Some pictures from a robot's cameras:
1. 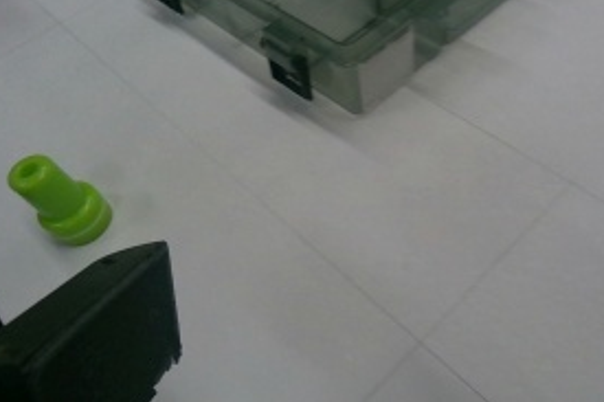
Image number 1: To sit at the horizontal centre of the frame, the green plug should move right.
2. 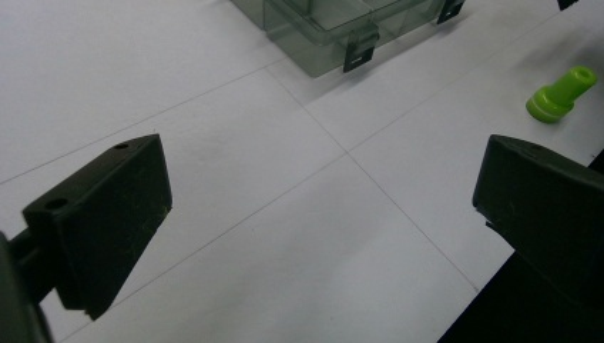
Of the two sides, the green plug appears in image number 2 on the right.
